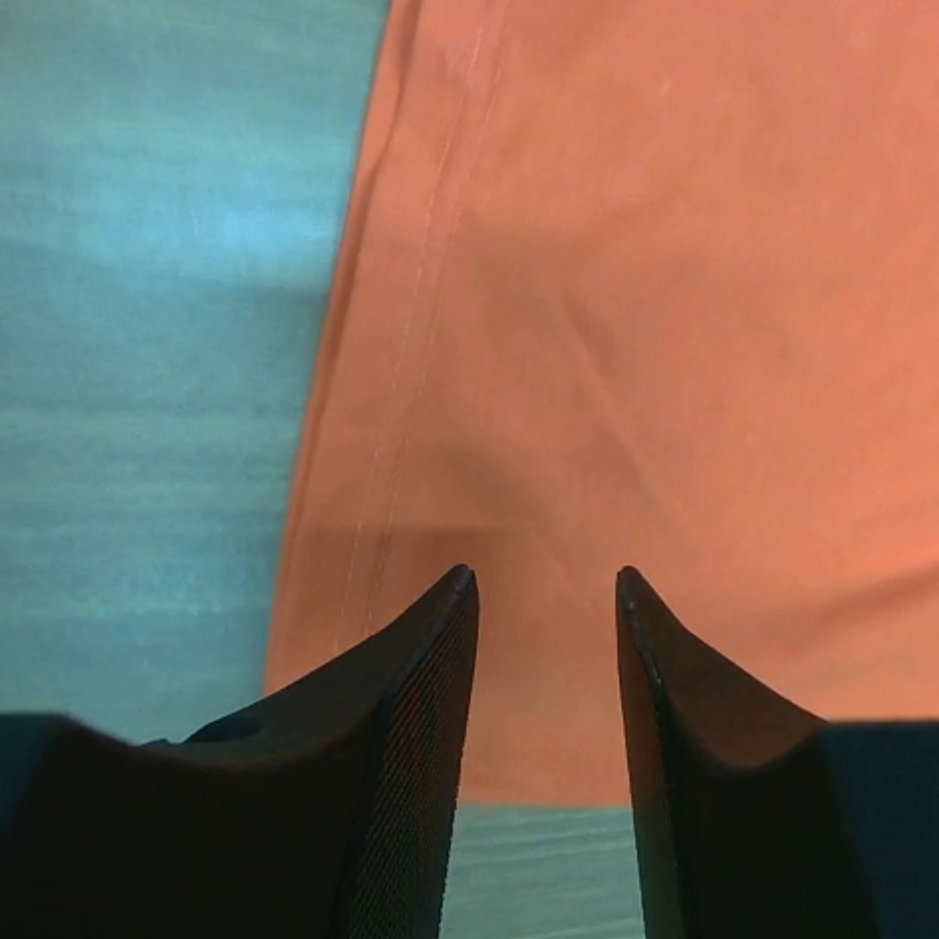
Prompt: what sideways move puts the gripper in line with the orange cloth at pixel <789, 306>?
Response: My estimate is 5.6 centimeters right.

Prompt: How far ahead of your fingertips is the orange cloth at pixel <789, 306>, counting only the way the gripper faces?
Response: I'd say 6.7 centimeters.

